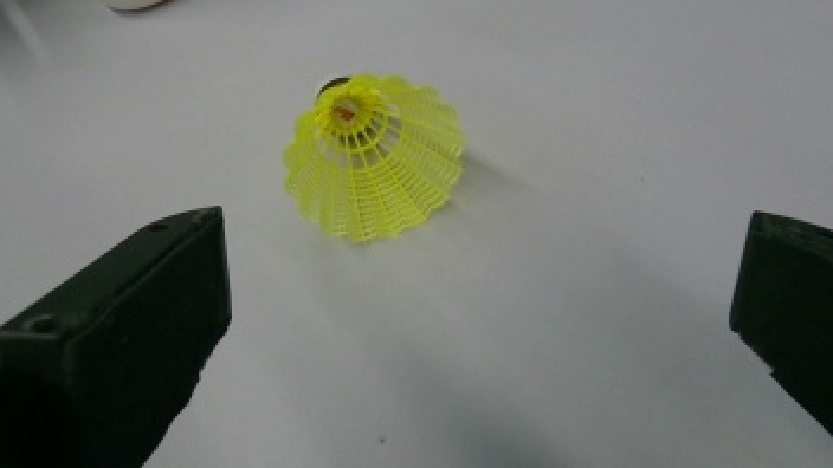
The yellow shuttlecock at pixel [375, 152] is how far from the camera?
About 21.8 cm.

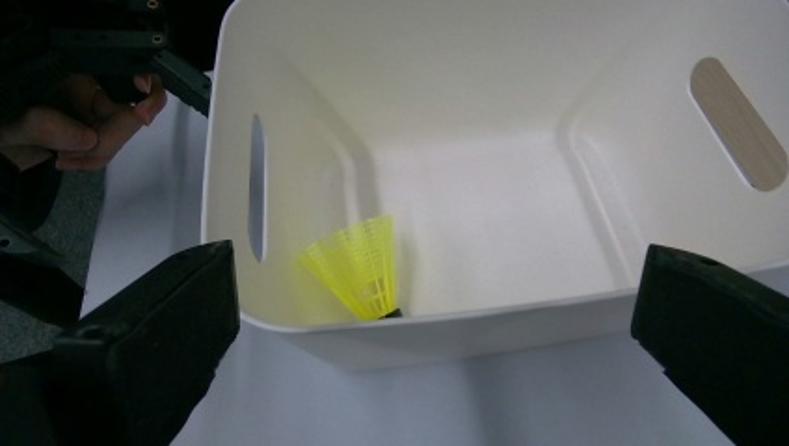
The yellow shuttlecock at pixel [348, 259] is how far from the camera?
About 24.4 cm.

